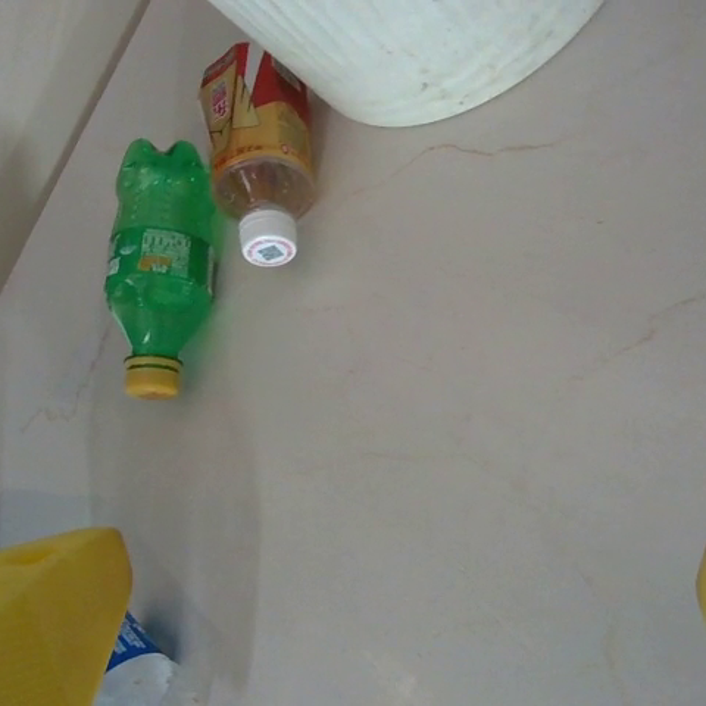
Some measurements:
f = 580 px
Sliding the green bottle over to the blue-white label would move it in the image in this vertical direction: down.
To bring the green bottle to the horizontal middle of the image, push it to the right.
